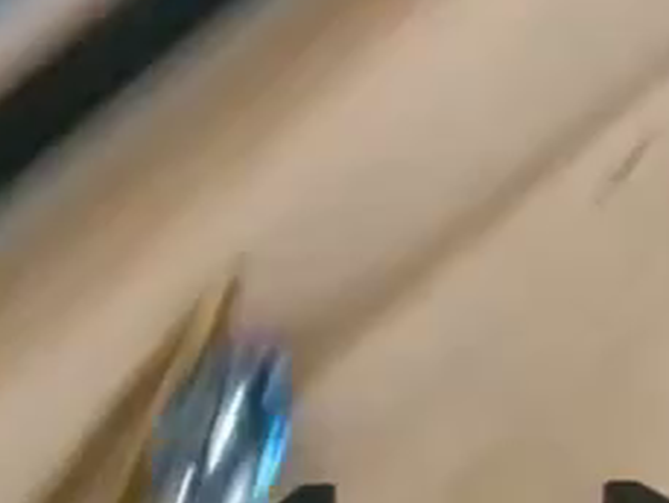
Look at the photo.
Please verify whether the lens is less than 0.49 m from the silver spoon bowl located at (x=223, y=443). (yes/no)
yes
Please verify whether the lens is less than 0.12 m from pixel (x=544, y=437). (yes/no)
no
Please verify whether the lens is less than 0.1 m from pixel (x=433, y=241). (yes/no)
no
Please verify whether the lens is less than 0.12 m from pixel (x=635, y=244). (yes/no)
no
